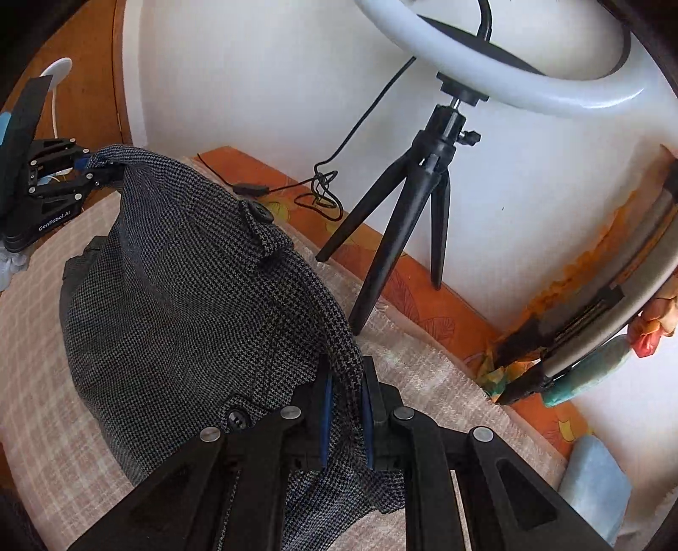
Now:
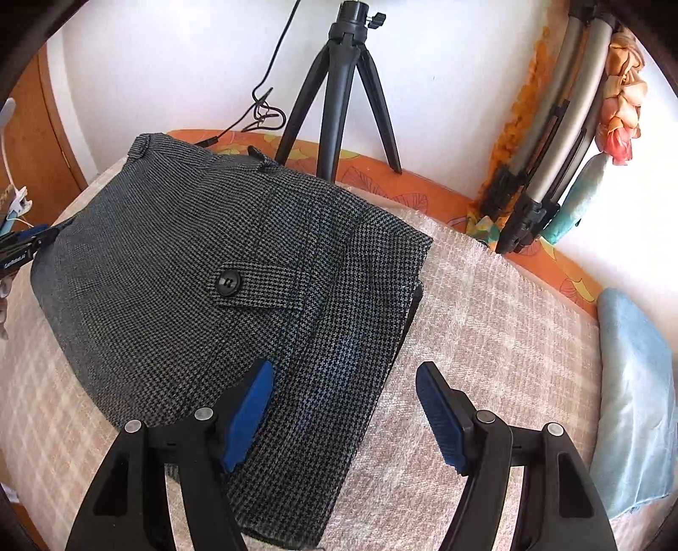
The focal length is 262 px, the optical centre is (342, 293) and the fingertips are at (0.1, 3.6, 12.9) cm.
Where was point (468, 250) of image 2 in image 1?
[472, 397]
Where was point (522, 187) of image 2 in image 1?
[543, 348]
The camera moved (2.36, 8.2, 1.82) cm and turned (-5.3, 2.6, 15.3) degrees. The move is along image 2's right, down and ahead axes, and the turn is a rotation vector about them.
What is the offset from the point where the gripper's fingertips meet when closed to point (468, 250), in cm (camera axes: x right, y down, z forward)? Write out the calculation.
Same point in image 1: (472, 397)
Lens distortion: too large to triangulate
Depth ≈ 21.0 cm
Right of the camera ≈ 11.1 cm
Down from the camera ≈ -3.8 cm
Offset = (right, down, depth) − fingertips = (11.1, -3.8, 21.0) − (0.1, 3.6, 12.9) = (11.0, -7.4, 8.1) cm
Between the fingers? no
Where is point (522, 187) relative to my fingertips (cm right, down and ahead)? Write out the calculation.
Same point in image 1: (543, 348)
Lens distortion: too large to triangulate
Depth ≈ 18.8 cm
Right of the camera ≈ 16.9 cm
Down from the camera ≈ -9.9 cm
Offset = (right, down, depth) − fingertips = (16.9, -9.9, 18.8) − (0.1, 3.6, 12.9) = (16.8, -13.5, 5.9) cm
Between the fingers? no
